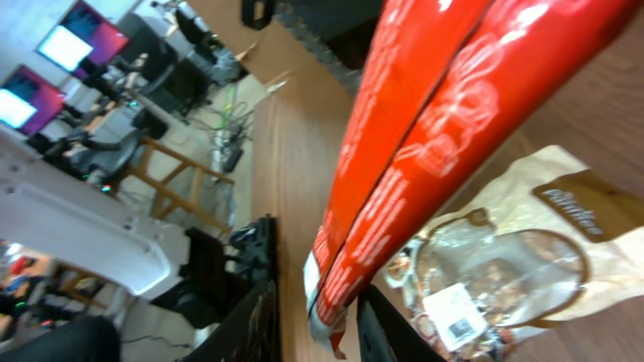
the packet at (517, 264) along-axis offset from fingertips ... 156 mm.
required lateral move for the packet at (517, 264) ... Right.
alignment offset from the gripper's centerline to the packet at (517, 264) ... Right 172 mm / down 114 mm.
